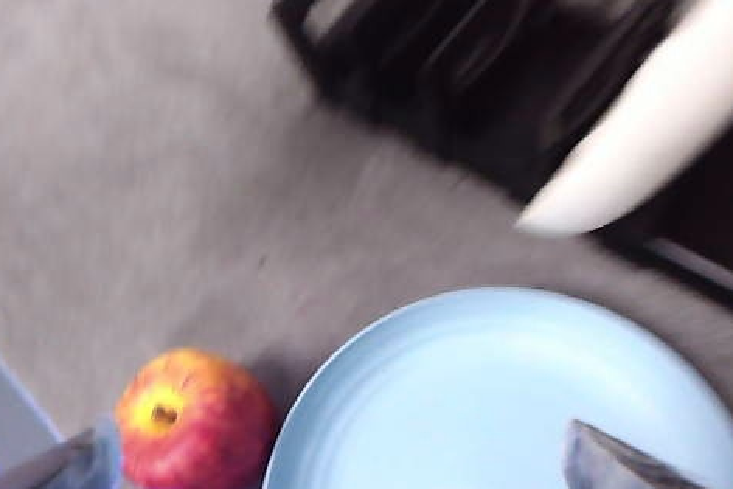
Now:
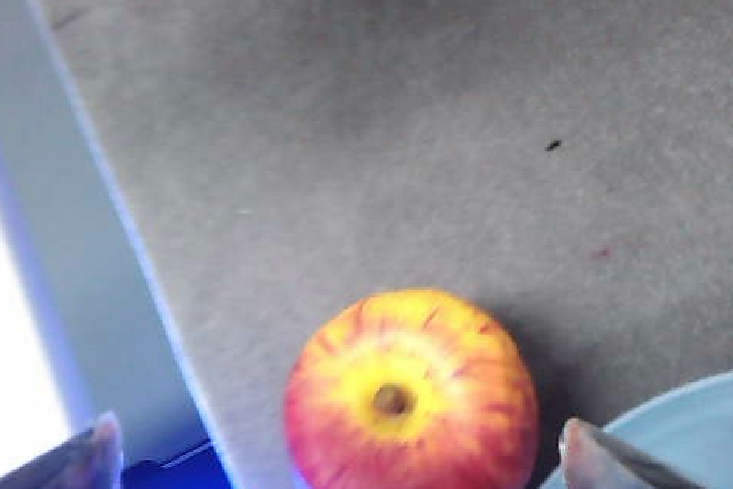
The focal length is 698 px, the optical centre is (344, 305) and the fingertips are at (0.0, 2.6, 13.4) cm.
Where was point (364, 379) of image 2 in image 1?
[144, 408]
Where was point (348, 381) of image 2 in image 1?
[136, 412]
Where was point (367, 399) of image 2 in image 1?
[148, 418]
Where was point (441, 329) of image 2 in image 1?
[174, 367]
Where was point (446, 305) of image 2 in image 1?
[176, 356]
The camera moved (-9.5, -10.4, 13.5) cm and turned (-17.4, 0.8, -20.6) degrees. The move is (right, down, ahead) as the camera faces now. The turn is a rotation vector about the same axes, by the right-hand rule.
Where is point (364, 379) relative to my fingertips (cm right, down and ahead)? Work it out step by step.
In image 1: (144, 408)
Lens distortion: small
With the camera's turn undone = (144, 408) rotated by (17.4, -0.8, 20.6) degrees = (144, 118)
Disparity in y = 118 - 379 = -261 px
Pixels from centre = 118 - 305 = -187 px
Depth = (focal length * move down - pixels from centre * move ahead) / disparity = (698 * (-10.4) - (-187) * 13.5) / (-261) = (-7259.2 - (-2524.5)) / (-261) = -4734.7 / (-261) = 18.1 cm
Right of the camera = (x - centre x) * depth / focal length = (364 - 344) * 18.1 / 698 = 0.5 cm
Down from the camera = (y - centre y) * depth / focal length = (379 - 305) * 18.1 / 698 = 1.9 cm
From the fingertips = (right, down, depth) - fingertips = (0.5, 1.9, 18.1) - (0.0, 2.6, 13.4) = (0.5, -0.7, 4.7) cm
Between the fingers? no
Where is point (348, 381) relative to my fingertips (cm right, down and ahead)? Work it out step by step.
In image 1: (136, 412)
Lens distortion: small
With the camera's turn undone = (136, 412) rotated by (17.4, -0.8, 20.6) degrees = (136, 119)
Disparity in y = 119 - 381 = -262 px
Pixels from centre = 119 - 305 = -186 px
Depth = (focal length * move down - pixels from centre * move ahead) / disparity = (698 * (-10.4) - (-186) * 13.5) / (-262) = (-7259.2 - (-2511)) / (-262) = -4748.2 / (-262) = 18.1 cm
Right of the camera = (x - centre x) * depth / focal length = (348 - 344) * 18.1 / 698 = 0.1 cm
Down from the camera = (y - centre y) * depth / focal length = (381 - 305) * 18.1 / 698 = 2.0 cm
From the fingertips = (right, down, depth) - fingertips = (0.1, 2.0, 18.1) - (0.0, 2.6, 13.4) = (0.1, -0.6, 4.7) cm
Between the fingers? no
